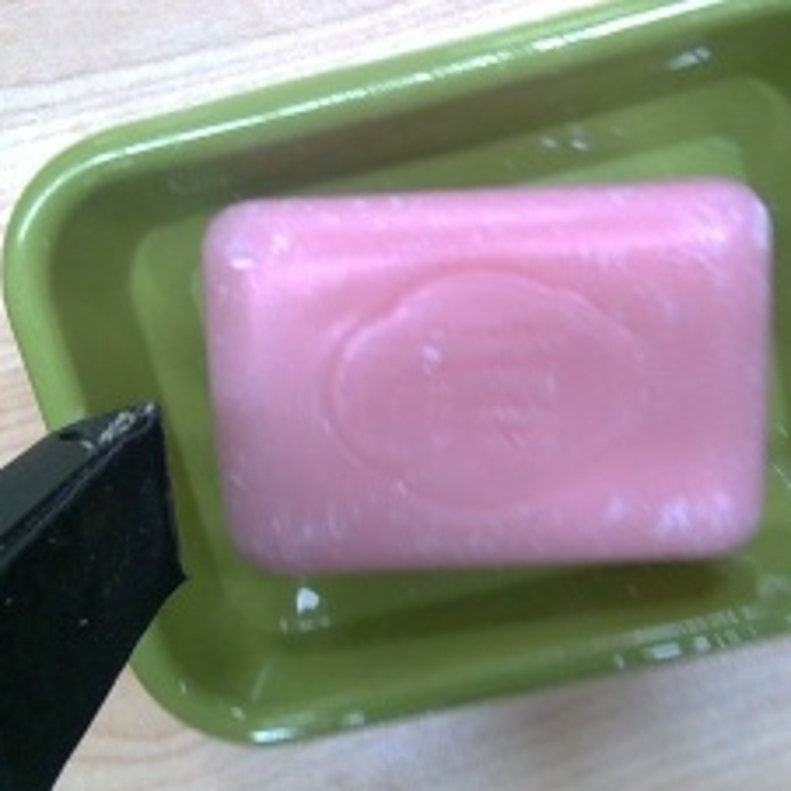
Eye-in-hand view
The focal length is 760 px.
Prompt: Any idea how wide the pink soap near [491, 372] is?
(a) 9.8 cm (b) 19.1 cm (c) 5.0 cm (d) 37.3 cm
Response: (c)

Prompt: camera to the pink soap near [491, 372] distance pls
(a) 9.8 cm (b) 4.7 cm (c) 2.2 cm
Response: (a)

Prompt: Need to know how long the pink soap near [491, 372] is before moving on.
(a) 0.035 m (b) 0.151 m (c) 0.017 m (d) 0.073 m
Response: (d)

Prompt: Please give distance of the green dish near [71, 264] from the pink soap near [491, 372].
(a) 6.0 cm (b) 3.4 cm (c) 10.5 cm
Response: (a)

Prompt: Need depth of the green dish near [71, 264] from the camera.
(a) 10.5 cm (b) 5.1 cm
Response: (a)

